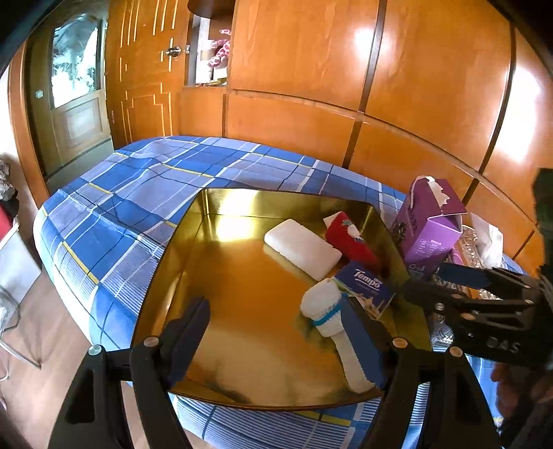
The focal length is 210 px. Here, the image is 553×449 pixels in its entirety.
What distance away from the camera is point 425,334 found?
0.529 feet

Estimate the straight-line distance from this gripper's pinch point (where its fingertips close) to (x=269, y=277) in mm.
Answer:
134

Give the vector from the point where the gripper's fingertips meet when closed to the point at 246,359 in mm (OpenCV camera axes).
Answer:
(-28, 85, 59)

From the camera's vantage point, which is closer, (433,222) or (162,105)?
(433,222)

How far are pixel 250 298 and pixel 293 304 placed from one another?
0.051 m

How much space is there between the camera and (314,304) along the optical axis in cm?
19.9

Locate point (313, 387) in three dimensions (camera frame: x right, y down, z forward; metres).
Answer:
(0.038, 0.145, 0.172)

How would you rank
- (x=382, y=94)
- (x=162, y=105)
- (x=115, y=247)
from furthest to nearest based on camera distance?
1. (x=162, y=105)
2. (x=382, y=94)
3. (x=115, y=247)

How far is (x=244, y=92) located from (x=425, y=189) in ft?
1.760

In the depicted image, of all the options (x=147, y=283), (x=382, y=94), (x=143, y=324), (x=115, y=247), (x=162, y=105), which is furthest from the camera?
(x=162, y=105)

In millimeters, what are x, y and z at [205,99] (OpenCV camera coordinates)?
(-226, -460, 550)

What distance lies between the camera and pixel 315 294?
20.1cm

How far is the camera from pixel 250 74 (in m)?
0.455

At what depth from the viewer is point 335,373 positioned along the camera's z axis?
182mm

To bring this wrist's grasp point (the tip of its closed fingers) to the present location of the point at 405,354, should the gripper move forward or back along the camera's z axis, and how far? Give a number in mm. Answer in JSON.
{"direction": "back", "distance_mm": 68}

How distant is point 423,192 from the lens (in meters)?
0.226

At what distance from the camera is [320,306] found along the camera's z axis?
19.4 cm

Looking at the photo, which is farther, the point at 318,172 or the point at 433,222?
the point at 318,172

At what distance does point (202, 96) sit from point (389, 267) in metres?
0.705

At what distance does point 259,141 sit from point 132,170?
0.374 meters

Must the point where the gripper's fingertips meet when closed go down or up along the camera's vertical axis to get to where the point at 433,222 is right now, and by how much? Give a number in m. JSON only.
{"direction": "up", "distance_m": 0.056}

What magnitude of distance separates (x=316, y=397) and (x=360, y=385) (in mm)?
46

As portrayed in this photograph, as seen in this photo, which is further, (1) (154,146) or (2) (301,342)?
(1) (154,146)

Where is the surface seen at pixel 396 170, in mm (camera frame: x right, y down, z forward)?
(329, -193, 485)

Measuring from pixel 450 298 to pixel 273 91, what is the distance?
0.592m

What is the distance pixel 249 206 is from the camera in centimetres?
33.2

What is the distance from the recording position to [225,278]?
0.257m
